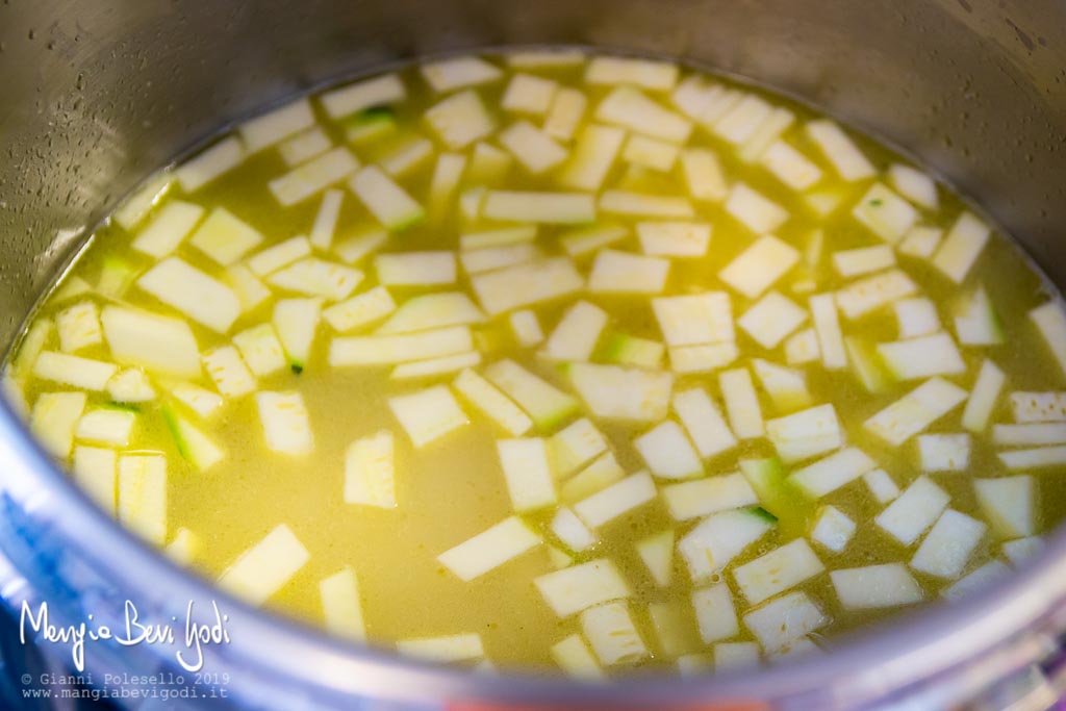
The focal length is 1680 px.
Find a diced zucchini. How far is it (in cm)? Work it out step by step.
Position in the image: (539, 207)
Edges: (482, 206), (594, 209)
Span in the image = sqrt((594 - 482)^2 + (209 - 206)^2) = 112 px
Real span ≈ 2.1 cm
Depth = focal length * real span / span in the image = 1680 * 2.1 / 112 = 31.5 cm
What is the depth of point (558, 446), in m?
0.279
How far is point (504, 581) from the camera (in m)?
0.263
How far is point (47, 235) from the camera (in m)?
0.299
